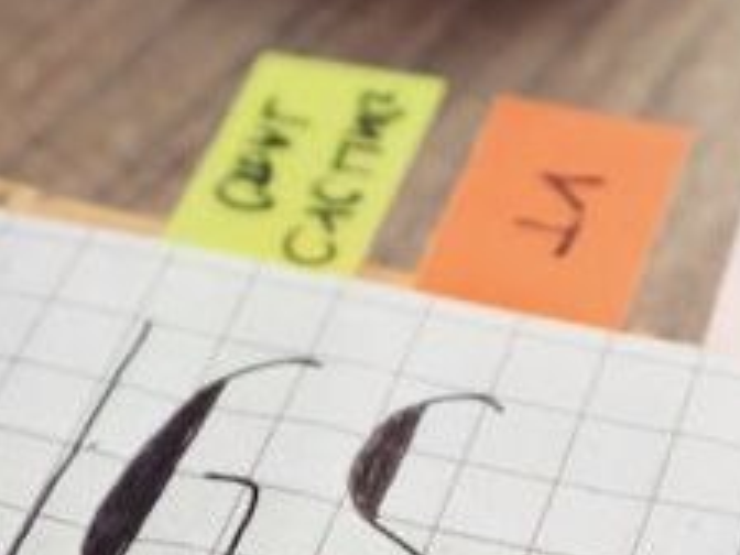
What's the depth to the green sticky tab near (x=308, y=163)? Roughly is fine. 18 cm
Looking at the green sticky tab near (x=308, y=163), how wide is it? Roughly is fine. 1 cm
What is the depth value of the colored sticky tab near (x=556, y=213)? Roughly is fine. 18 cm
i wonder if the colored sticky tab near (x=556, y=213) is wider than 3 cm no
